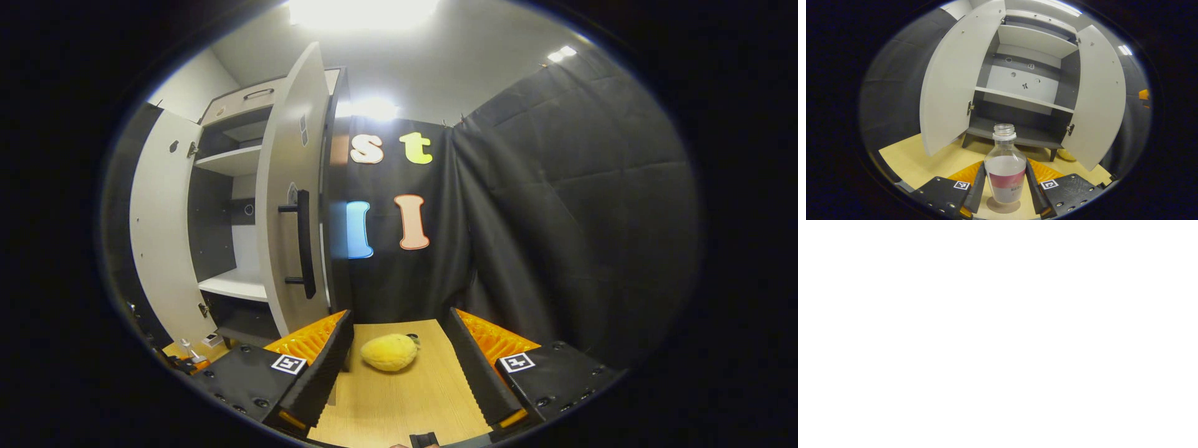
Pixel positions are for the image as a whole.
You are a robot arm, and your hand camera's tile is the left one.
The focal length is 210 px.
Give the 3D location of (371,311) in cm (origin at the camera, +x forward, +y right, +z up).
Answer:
(93.1, -14.0, -48.6)

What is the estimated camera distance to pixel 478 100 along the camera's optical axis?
71.70 inches

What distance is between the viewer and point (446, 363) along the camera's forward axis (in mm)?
536

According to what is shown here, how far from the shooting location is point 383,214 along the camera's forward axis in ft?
3.305

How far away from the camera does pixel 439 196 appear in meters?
1.142

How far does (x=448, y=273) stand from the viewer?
1052 millimetres

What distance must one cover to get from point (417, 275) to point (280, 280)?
88.1 centimetres

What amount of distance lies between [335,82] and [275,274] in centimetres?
57.2

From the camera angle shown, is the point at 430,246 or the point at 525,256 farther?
the point at 430,246

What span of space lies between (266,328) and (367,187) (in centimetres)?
89.2

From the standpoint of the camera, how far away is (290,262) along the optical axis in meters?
0.234

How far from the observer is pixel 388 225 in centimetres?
100.7

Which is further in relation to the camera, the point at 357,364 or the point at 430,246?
the point at 430,246

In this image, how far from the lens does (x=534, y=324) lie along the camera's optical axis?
57.3 centimetres

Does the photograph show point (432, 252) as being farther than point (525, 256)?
Yes

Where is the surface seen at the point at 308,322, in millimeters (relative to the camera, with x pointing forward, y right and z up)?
(258, -145, -168)

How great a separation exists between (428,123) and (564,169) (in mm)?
1041

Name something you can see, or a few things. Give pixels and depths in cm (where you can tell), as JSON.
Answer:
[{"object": "wooden table", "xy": [405, 398]}, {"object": "yellow plush toy", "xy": [388, 351], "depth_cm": 53.4}, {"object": "black cloth wall", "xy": [561, 217], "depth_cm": 54.6}]
